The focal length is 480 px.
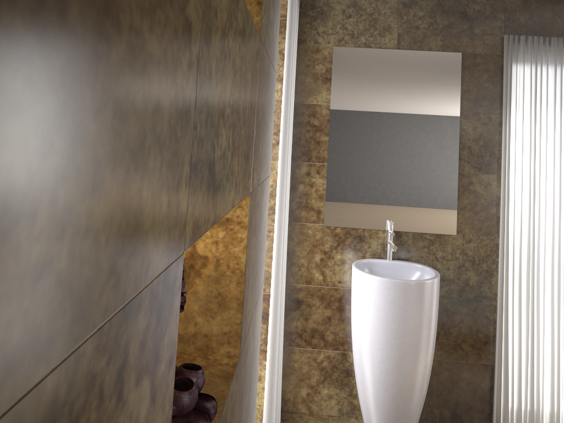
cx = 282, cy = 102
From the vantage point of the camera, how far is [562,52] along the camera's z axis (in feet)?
9.19

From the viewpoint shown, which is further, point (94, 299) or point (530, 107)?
point (530, 107)

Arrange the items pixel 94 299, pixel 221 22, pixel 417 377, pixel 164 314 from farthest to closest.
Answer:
pixel 417 377 > pixel 221 22 > pixel 164 314 > pixel 94 299

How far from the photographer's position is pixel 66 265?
0.25 metres

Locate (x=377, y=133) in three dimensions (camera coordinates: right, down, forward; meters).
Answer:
(0.57, 0.18, 2.84)

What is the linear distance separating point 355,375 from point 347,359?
0.23 meters

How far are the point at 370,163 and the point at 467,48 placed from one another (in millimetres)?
911

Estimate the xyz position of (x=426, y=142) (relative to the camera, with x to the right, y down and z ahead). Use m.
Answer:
(0.86, 0.24, 2.82)

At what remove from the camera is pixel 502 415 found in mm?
2627

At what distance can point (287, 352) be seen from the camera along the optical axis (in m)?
2.77

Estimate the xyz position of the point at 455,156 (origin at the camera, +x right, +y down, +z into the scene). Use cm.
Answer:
(102, 32, 280)

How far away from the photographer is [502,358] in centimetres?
269

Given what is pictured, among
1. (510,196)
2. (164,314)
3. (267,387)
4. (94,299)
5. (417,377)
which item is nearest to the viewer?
(94,299)

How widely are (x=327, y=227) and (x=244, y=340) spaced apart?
68.7 inches

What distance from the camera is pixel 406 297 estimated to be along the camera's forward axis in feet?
7.65

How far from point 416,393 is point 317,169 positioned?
1.23 metres

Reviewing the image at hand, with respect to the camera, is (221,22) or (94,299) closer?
(94,299)

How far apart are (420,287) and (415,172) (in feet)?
2.26

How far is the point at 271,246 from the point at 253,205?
156 cm

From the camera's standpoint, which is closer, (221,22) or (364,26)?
(221,22)

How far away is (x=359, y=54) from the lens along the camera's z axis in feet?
9.47

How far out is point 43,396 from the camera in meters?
0.23

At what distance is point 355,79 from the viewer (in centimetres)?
287
